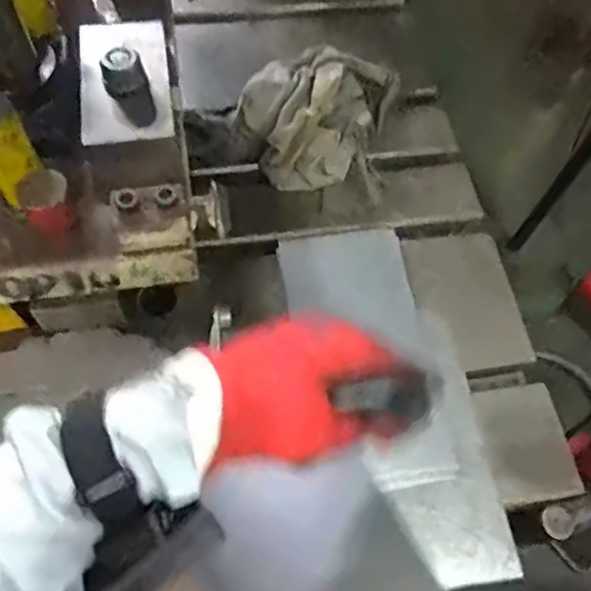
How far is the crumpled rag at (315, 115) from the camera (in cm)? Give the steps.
Edges: (231, 116), (385, 116)
Real size ≈ 17.8 cm
Apparent size = 385 − 231 = 154 px
Focal length ≈ 590 px
Distance from the camera = focal length × real size / apparent size = 590 × 17.8 / 154 = 68.2 cm
